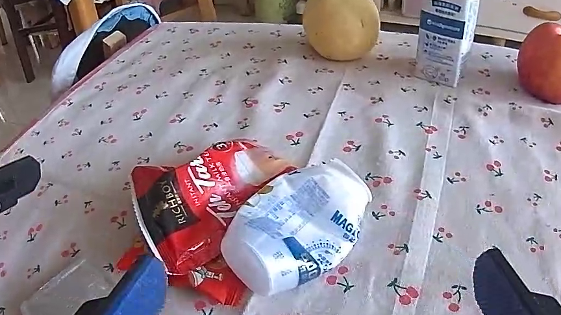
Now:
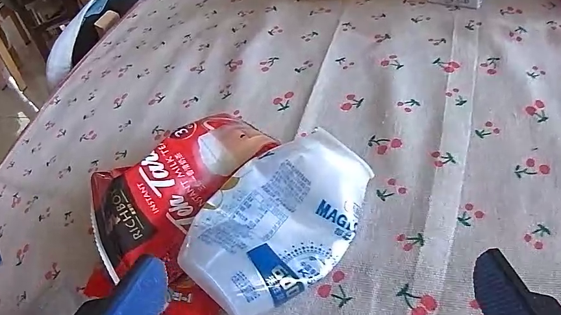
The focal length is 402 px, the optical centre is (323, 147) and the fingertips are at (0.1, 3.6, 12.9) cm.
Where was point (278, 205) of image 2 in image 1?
[303, 210]
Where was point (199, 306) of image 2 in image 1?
[228, 283]
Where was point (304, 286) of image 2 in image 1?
[320, 272]
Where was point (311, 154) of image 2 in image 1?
[330, 176]
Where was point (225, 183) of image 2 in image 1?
[260, 189]
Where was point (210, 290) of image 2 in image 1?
[242, 269]
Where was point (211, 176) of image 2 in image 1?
[244, 184]
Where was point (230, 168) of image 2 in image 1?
[260, 180]
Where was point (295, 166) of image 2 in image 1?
[318, 183]
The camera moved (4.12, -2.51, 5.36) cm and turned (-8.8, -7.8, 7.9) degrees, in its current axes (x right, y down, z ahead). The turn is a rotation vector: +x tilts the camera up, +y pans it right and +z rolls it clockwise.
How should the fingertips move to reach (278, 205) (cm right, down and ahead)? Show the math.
Same point in image 1: (303, 210)
Lens distortion: small
Without the rotation = (303, 210) rotated by (8.8, 7.8, -7.9) degrees = (362, 146)
Shift in x = 362 - 278 = 84 px
Pixels from centre = 362 - 323 = 39 px
Depth = (focal length * move right - pixels from centre * move ahead) / shift = (402 * 4.12 - 39 * 5.36) / 84 = (1656.24 - 209.04) / 84 = 1447.2 / 84 = 17.2 cm
Right of the camera = (x - centre x) * depth / focal length = (278 - 323) * 17.2 / 402 = -1.9 cm
Down from the camera = (y - centre y) * depth / focal length = (205 - 147) * 17.2 / 402 = 2.5 cm
Offset = (right, down, depth) - fingertips = (-1.9, 2.5, 17.2) - (0.1, 3.6, 12.9) = (-2.0, -1.1, 4.3) cm
Between the fingers? no
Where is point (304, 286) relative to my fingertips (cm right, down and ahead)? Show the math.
Same point in image 1: (320, 272)
Lens distortion: small
Without the rotation = (320, 272) rotated by (8.8, 7.8, -7.9) degrees = (387, 203)
Shift in x = 387 - 304 = 83 px
Pixels from centre = 387 - 323 = 64 px
Depth = (focal length * move right - pixels from centre * move ahead) / shift = (402 * 4.12 - 64 * 5.36) / 83 = (1656.24 - 343.04) / 83 = 1313.2 / 83 = 15.8 cm
Right of the camera ~ -0.8 cm
Down from the camera ~ 5.8 cm
Offset = (right, down, depth) - fingertips = (-0.8, 5.8, 15.8) - (0.1, 3.6, 12.9) = (-0.9, 2.2, 2.9) cm
Between the fingers? no
